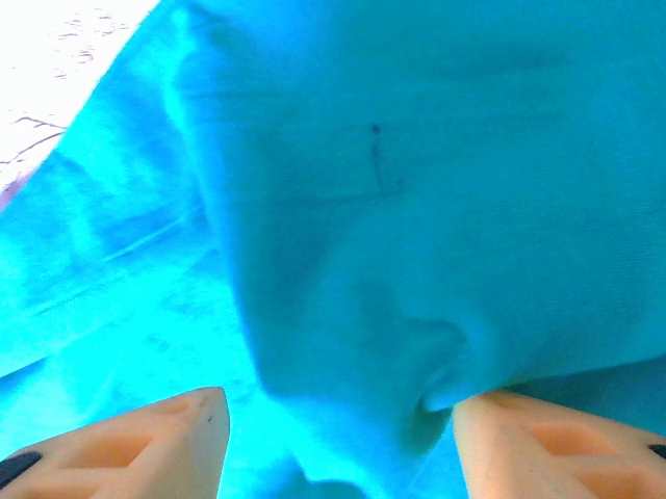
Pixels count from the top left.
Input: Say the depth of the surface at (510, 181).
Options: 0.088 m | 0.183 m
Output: 0.088 m
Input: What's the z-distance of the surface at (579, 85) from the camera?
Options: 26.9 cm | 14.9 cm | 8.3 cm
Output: 8.3 cm
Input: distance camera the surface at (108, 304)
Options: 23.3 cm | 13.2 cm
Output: 13.2 cm
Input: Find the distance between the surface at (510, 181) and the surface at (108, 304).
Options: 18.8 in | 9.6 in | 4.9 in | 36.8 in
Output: 4.9 in
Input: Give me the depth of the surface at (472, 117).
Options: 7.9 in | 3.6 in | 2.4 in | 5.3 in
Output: 3.6 in
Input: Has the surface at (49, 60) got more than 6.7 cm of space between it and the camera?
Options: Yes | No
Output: Yes
